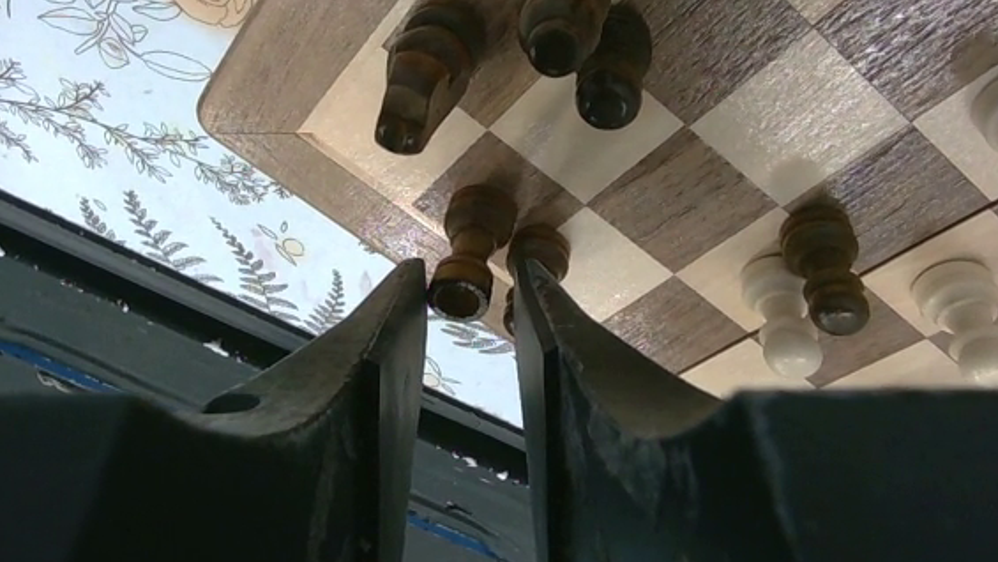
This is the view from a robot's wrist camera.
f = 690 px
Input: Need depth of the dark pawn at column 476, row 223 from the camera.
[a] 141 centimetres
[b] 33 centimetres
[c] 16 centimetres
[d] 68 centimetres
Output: c
